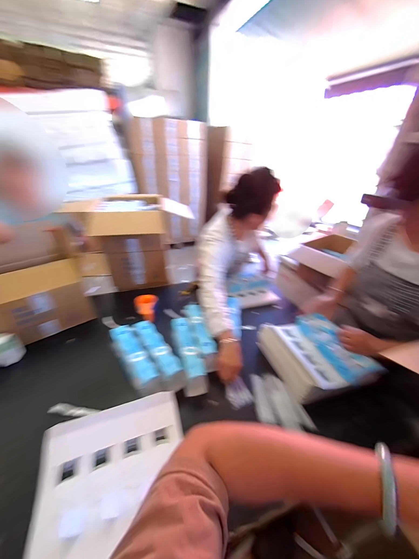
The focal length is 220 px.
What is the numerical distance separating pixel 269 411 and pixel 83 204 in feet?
4.05

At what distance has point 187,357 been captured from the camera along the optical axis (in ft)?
2.33

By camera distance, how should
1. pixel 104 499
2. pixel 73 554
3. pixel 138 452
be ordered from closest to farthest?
pixel 73 554, pixel 104 499, pixel 138 452

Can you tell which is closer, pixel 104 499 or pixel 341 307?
pixel 104 499

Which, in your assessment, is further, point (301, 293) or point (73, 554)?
point (301, 293)

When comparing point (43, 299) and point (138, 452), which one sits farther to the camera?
point (43, 299)

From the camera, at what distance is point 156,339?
2.482ft

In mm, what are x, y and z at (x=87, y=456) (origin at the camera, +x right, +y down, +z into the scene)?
(-270, 392, 479)

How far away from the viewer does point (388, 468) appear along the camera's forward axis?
0.20 meters

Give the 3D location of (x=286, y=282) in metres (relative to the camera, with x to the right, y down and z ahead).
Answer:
(0.572, 0.025, 1.599)

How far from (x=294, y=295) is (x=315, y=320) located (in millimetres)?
782

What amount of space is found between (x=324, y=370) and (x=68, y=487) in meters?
0.73

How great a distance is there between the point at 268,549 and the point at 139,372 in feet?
1.66

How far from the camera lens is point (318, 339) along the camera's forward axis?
2.571 feet

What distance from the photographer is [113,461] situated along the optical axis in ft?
1.56

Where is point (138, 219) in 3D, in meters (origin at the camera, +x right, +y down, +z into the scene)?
(-0.328, -0.275, 1.000)

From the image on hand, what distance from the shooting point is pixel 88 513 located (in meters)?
0.40

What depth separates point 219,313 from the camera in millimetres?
798

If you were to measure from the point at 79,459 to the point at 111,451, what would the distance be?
0.209 feet

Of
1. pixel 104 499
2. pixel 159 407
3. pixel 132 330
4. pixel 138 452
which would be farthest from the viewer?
pixel 132 330

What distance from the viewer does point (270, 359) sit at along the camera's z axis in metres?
0.80

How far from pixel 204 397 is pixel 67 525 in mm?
392

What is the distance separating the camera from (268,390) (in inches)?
27.86
